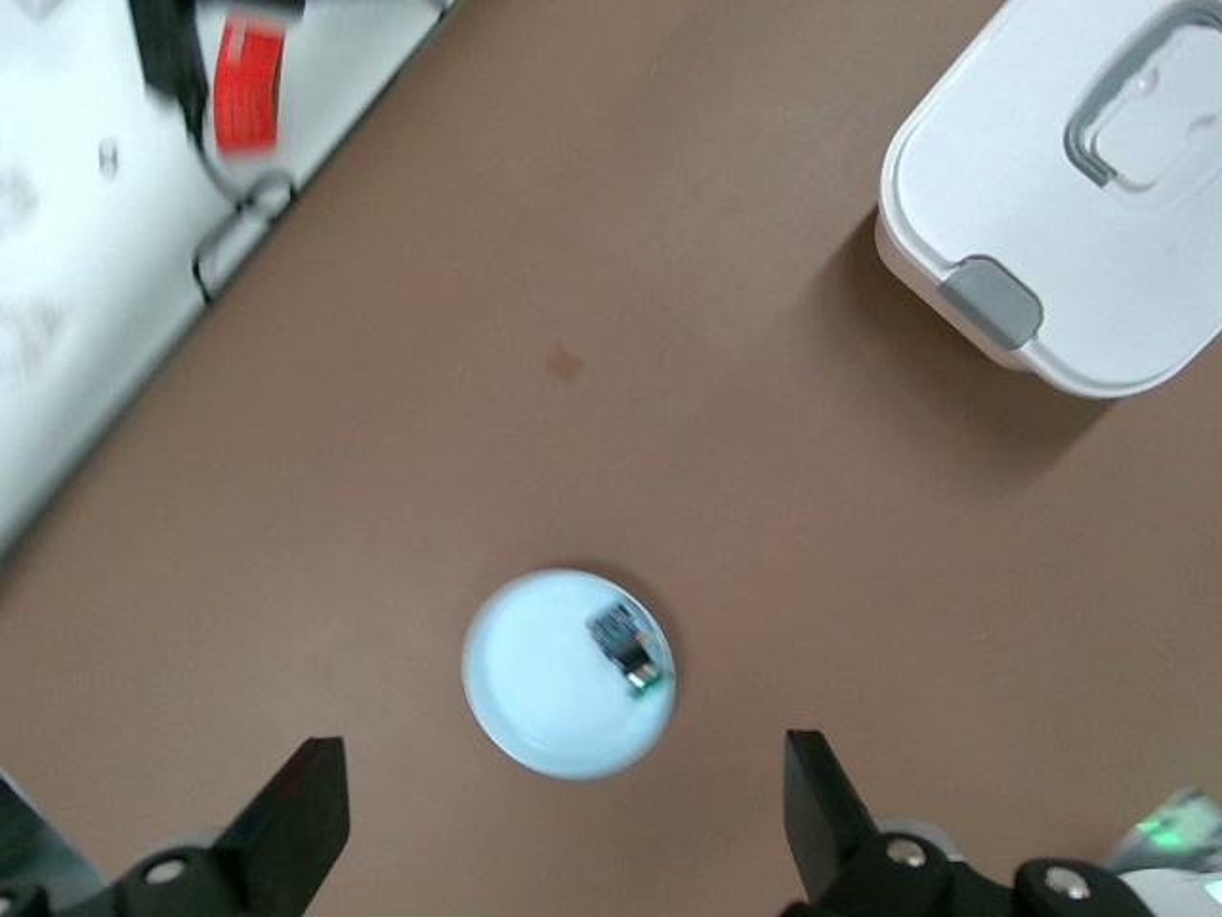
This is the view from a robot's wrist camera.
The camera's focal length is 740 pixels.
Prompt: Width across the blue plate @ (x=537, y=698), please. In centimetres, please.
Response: around 19.2 cm

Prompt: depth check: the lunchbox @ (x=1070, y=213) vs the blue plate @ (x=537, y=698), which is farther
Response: the blue plate

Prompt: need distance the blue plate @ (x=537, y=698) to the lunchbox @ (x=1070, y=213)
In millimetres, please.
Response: around 559 mm

